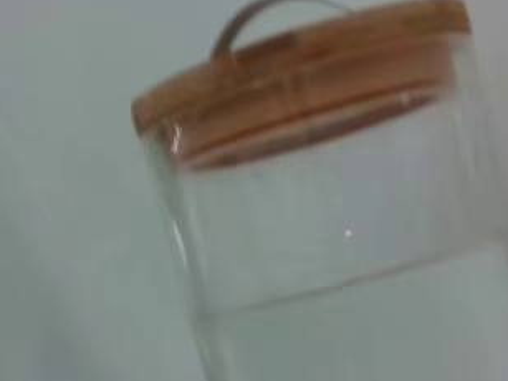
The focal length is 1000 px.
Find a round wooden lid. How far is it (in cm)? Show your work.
Location: (320, 81)
Endpoints: (133, 112), (469, 21)
Apparent size = sqrt((469 - 133)^2 + (112 - 21)^2) = 348 px
Real size: about 14.2 cm
Depth = focal length * real size / apparent size = 1000 * 14.2 / 348 = 40.8 cm
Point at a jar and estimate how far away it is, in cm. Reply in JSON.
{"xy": [374, 343], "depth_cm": 39.8}
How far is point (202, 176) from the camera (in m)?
0.418
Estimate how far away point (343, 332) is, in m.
0.401
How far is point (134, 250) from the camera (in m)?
0.869
